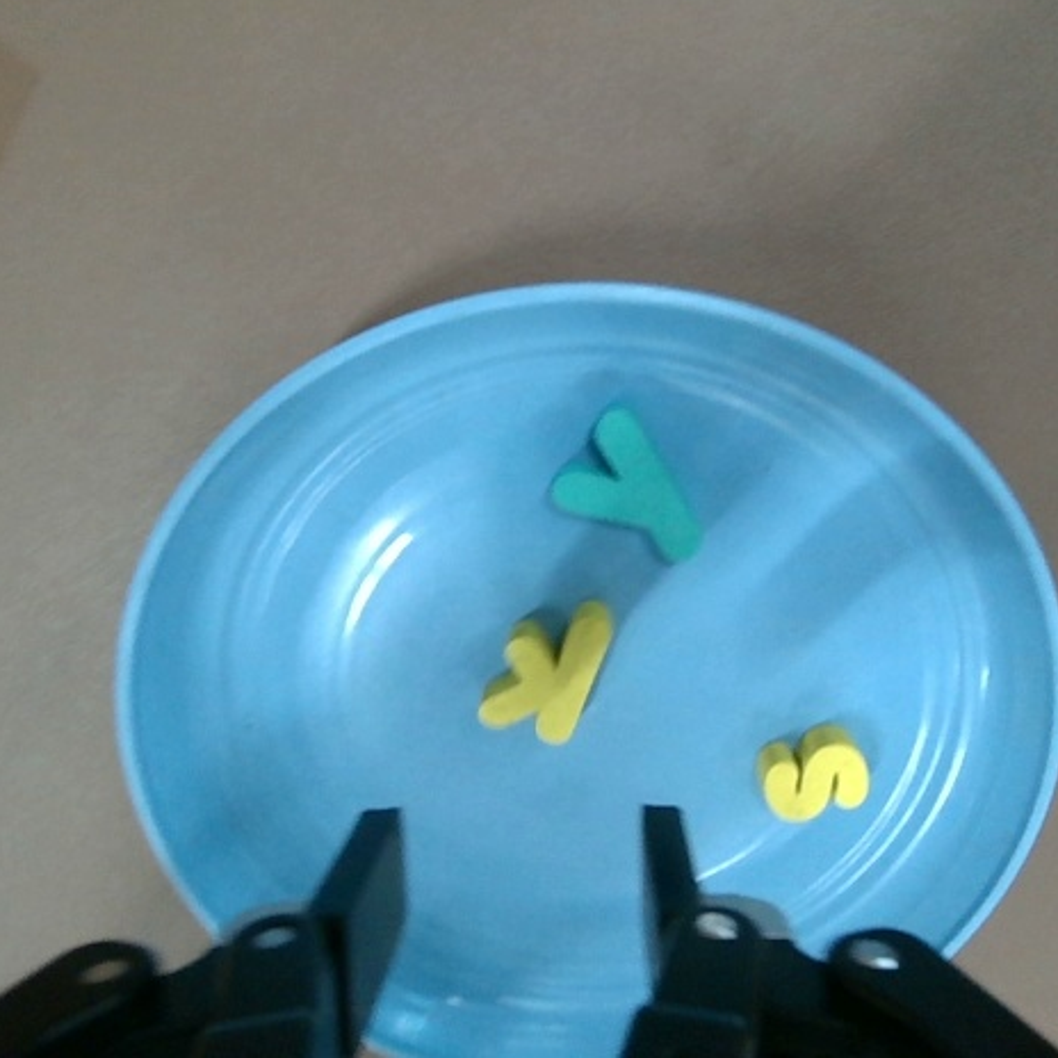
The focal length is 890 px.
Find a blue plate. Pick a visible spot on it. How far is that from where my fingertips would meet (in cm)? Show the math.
Where the fingertips would meet: pixel (521, 854), depth ≈ 16.4 cm
Blue plate: pixel (297, 580), depth ≈ 19.0 cm
Forward = object depth − fingertip depth = 19.0 − 16.4 = 2.6 cm
Right of the fingertips ≈ -5.0 cm
Down from the fingertips ≈ -4.9 cm
Straight-line distance = √(forward² + right² + down²) = √(2.6² + (-5.0)² + (-4.9)²) = 7.5 cm
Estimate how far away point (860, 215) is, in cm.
17.0
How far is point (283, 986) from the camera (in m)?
0.103
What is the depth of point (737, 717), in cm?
20.4
